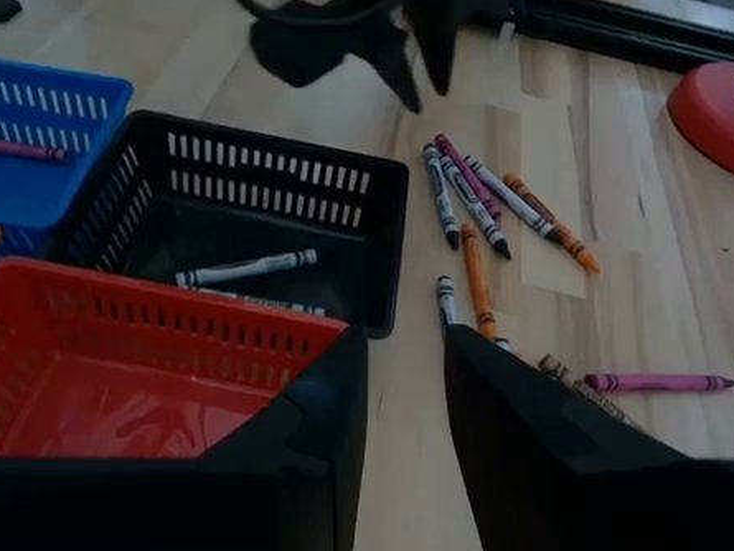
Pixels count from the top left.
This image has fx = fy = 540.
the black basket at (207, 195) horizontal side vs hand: Left.
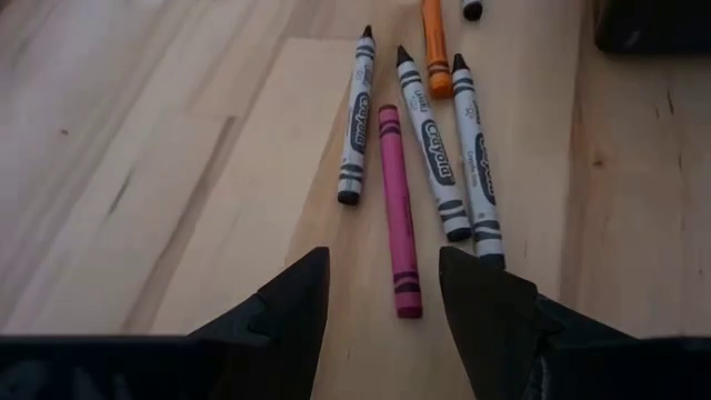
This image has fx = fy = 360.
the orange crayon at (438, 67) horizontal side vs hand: Right.
